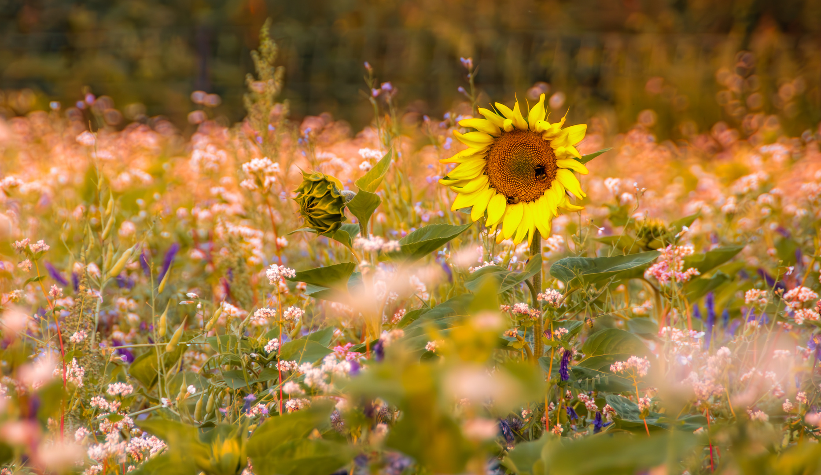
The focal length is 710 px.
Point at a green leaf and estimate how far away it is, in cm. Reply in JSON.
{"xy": [598, 268], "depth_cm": 64.4}
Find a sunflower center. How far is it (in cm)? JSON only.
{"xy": [520, 166], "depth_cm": 67.2}
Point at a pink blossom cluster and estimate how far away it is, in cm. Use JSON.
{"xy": [672, 265], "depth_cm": 71.1}
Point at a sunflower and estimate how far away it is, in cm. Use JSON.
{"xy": [517, 170], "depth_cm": 67.3}
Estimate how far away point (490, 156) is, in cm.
69.1
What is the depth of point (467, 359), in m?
0.369
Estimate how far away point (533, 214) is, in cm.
66.5
